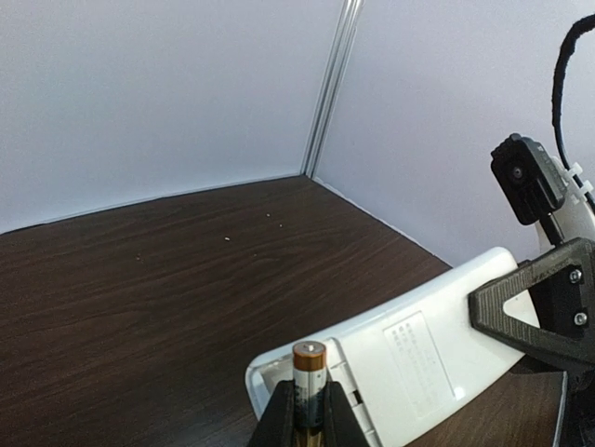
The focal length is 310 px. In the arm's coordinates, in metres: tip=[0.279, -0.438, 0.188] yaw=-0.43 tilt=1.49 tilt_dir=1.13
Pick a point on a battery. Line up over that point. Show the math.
Battery: at (309, 354)
Spot straight below the gripper: (309, 395)
Gap right in the image ≈ -0.005 m
Gap up in the image ≈ 0.000 m
Image right, in the arm's axes = (cos(yaw), sin(yaw)) = (cos(-0.43), sin(-0.43)) = (0.909, -0.417)
Image up, in the arm's axes = (-sin(yaw), cos(yaw)) = (0.417, 0.909)
Move = gap right × image right + gap up × image up = -0.005 × (0.909, -0.417) + 0.000 × (0.417, 0.909) = (-0.005, 0.002) m
New position = tip + move = (0.279, -0.438) + (-0.005, 0.002) = (0.274, -0.436) m
Length of the move = √((-0.005)² + 0.002²) = 0.005 m
Already lined up (within 0.02 m)? 0.005 < 0.02, so yes
